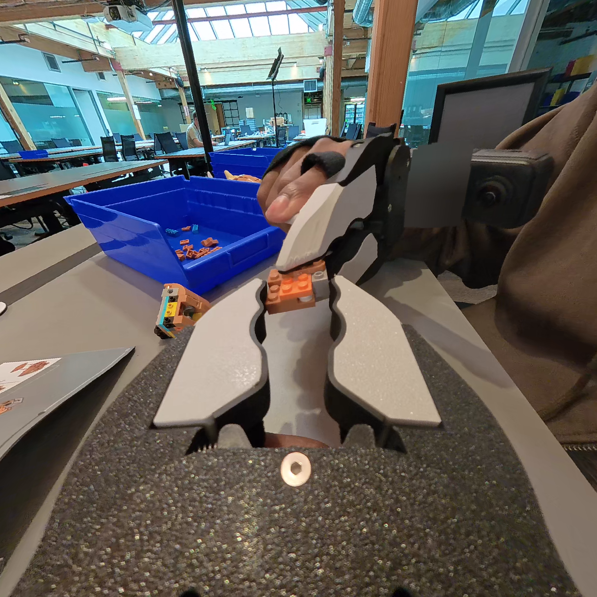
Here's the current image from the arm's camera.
Q: The orange brick assembly near x=292, y=290 or the surface at x=422, y=76, farther from camera?
A: The surface at x=422, y=76
Q: I want to know how far the orange brick assembly near x=292, y=290 is from the table near x=97, y=307. Answer in centimetres. Round it.
A: Around 32 cm
Q: From the camera's point of view, which is nearer: the table near x=97, y=307 or the surface at x=564, y=455?
A: The surface at x=564, y=455
Q: Is the surface at x=452, y=286 in excess of 21 cm from the lens? Answer yes or no.
A: Yes
Q: From where this photo was taken, how far away is the surface at x=106, y=335? Answer in centimetres. Round it.
A: Around 27 cm
Q: i need the depth for the surface at x=155, y=9
Answer in centimetres. Round it.
A: Around 425 cm
Q: Which has the larger depth value, the surface at x=529, y=229 or the surface at x=596, y=316?
A: The surface at x=529, y=229
